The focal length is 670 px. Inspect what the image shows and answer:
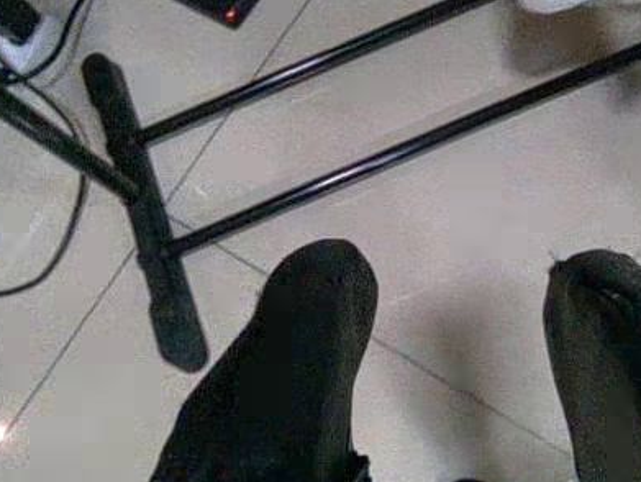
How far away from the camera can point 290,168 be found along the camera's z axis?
2.452 ft

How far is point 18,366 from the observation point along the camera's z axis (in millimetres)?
756

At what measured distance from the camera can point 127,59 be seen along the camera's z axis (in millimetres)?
836

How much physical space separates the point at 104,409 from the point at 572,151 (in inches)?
22.31

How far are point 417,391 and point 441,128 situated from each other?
279 mm

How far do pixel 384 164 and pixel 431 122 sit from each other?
0.074m

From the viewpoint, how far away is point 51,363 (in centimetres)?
75.0

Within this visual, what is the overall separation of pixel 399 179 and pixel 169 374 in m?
0.318

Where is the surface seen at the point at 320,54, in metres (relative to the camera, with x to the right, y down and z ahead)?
(0.000, -0.215, 0.766)

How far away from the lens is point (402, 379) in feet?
2.199

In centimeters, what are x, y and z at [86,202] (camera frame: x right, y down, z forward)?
(-26.4, -4.4, 78.4)

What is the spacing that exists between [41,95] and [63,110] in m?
0.035

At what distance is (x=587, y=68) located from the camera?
687 mm

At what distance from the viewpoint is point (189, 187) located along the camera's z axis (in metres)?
0.769

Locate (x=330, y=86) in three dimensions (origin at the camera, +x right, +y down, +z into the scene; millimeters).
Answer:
(12, -179, 765)

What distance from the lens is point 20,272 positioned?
78.1 centimetres

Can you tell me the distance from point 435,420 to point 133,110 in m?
0.489

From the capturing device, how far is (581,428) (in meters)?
0.085
